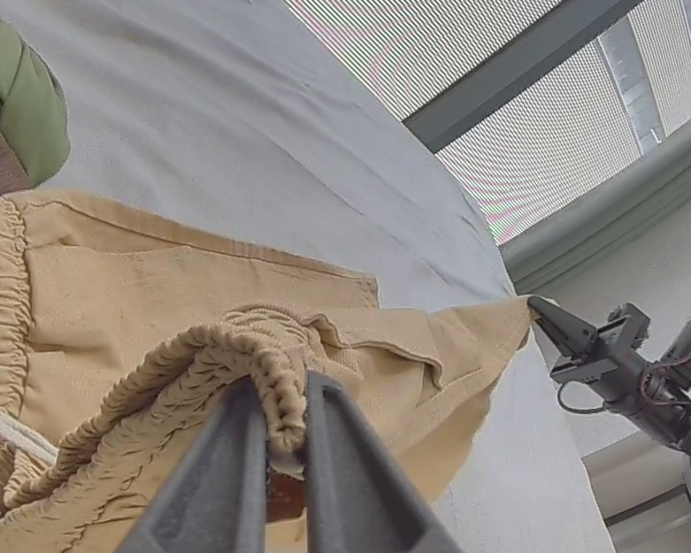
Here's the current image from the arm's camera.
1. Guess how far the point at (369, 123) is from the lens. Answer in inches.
41.6in.
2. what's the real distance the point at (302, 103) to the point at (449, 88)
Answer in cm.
96.6cm.
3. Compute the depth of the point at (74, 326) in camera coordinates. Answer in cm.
19.2cm.
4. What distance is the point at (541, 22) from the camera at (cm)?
133.6cm.
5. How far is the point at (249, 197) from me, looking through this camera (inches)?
18.3in.
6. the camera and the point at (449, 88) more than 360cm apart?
Nope.
